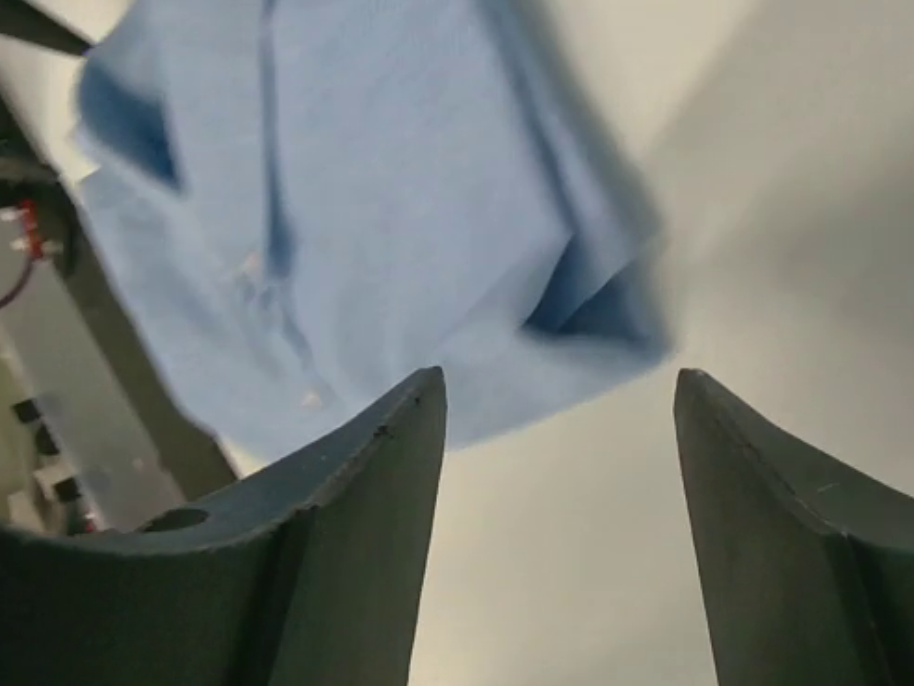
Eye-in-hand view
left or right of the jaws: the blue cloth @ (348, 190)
Left.
